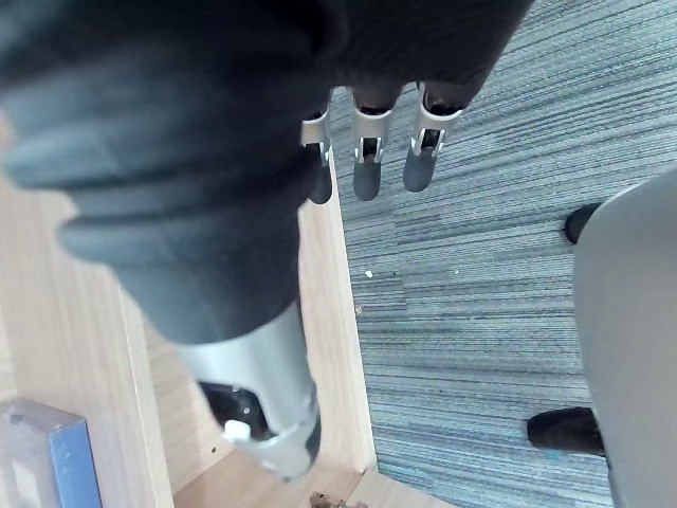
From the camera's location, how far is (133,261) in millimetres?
51

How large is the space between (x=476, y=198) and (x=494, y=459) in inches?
19.01

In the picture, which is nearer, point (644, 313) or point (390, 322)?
point (644, 313)

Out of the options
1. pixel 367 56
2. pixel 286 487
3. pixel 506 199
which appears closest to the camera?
pixel 367 56

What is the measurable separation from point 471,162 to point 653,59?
0.264 metres

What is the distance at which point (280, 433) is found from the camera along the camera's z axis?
0.229 feet

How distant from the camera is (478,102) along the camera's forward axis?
1.795 feet

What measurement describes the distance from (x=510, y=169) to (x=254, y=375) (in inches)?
23.51

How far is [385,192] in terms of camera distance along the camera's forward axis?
2.127 ft

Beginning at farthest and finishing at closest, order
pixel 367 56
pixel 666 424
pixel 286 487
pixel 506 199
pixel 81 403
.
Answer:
pixel 286 487 → pixel 506 199 → pixel 81 403 → pixel 666 424 → pixel 367 56

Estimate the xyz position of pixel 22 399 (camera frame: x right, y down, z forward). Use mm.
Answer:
(-436, 190, 452)

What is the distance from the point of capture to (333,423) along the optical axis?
2.280 feet

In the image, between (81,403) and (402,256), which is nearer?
(81,403)

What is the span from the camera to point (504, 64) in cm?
52.3

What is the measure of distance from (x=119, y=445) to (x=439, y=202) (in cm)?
58.7

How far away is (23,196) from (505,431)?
32.33 inches

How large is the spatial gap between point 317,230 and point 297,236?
2.018ft

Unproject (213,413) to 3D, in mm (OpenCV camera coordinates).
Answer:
(-25, 32, 70)

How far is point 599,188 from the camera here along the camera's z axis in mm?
479

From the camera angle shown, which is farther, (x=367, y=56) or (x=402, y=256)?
(x=402, y=256)

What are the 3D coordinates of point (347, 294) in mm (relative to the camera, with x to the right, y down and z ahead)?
(41, 62, 696)

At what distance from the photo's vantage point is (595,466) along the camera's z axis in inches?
20.33

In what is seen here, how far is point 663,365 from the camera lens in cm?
14.7
